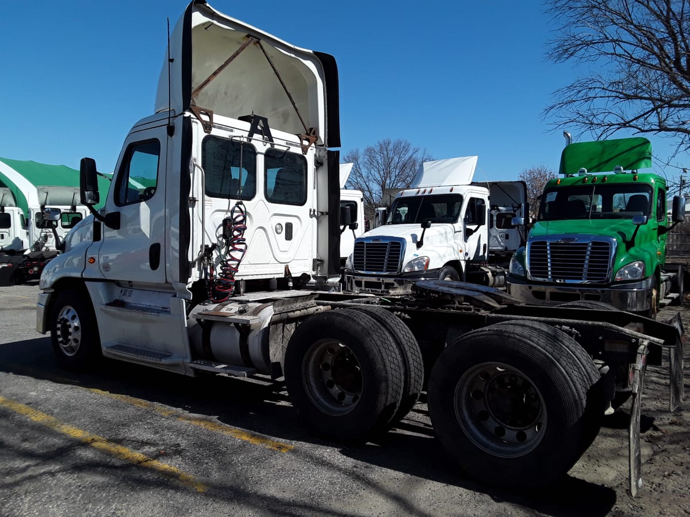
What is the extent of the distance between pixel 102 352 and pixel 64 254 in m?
1.44

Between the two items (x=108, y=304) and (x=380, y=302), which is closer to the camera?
(x=380, y=302)

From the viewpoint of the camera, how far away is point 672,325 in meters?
4.27

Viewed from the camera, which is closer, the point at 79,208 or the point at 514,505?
the point at 514,505

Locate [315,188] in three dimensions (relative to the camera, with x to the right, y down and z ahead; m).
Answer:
(-0.39, -0.91, 7.17)

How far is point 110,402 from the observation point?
5.86 m

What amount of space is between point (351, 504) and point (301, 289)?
12.2 ft

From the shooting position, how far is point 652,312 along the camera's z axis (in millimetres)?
8398

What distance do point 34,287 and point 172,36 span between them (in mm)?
17165

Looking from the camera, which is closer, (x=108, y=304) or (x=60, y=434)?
(x=60, y=434)

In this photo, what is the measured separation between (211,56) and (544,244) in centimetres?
578

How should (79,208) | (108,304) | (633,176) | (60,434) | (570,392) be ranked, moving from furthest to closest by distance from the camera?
(79,208) → (633,176) → (108,304) → (60,434) → (570,392)

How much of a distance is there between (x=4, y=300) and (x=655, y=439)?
16208mm

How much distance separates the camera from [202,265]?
580cm

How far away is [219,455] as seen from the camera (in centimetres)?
442

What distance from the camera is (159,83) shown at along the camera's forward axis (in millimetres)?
6027

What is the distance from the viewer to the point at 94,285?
6.62m

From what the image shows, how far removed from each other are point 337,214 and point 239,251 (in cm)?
165

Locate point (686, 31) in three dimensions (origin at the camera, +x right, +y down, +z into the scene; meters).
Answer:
(8.15, -5.43, 13.09)

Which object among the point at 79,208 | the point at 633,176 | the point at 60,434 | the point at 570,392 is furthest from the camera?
the point at 79,208

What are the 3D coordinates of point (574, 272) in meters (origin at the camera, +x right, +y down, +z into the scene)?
(3.56, 0.22, 8.51)

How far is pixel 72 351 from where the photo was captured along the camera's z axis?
274 inches

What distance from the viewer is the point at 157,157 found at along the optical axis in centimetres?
595
